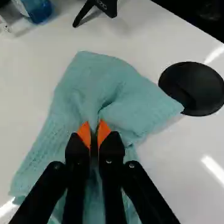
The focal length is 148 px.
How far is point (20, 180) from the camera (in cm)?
18.4
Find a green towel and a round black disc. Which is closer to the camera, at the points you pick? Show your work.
Green towel: at (93, 78), depth ≈ 23.6 cm
Round black disc: at (192, 89), depth ≈ 21.4 cm
Compare the depths: 21.4 < 23.6
Closer: round black disc
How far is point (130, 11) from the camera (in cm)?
29.9
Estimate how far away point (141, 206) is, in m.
0.102
